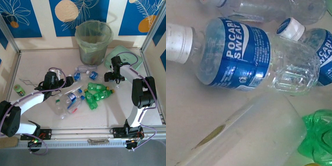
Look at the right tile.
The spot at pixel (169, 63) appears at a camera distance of 21.4 centimetres.
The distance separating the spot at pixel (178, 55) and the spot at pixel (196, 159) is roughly 7.9 centimetres.
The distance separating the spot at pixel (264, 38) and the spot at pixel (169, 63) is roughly 9.1 centimetres.
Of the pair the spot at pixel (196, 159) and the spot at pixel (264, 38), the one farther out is the spot at pixel (264, 38).
